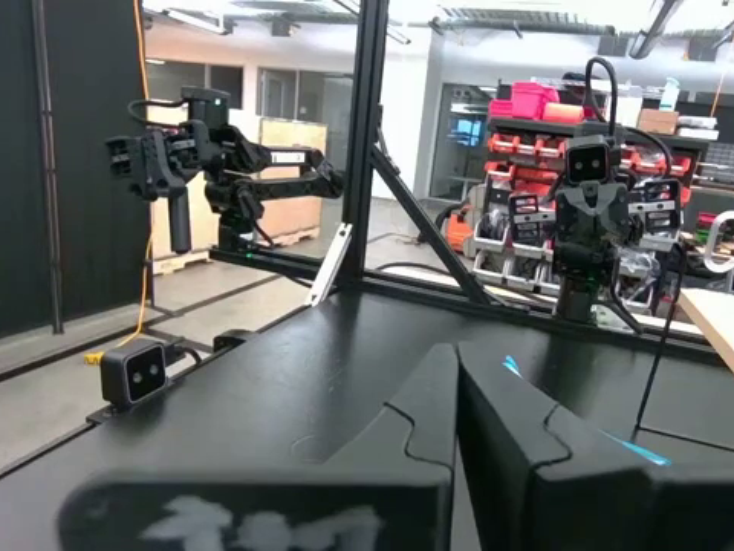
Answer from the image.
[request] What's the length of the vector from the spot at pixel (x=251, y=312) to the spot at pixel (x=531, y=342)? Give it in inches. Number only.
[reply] 97.5
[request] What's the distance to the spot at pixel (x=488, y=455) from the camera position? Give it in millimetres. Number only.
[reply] 73
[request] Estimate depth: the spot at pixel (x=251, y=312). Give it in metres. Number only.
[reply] 2.970
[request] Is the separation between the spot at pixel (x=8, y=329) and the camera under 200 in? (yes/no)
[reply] Yes
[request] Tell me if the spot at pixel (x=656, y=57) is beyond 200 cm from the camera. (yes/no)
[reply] Yes
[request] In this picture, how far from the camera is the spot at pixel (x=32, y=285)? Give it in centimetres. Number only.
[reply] 226.7
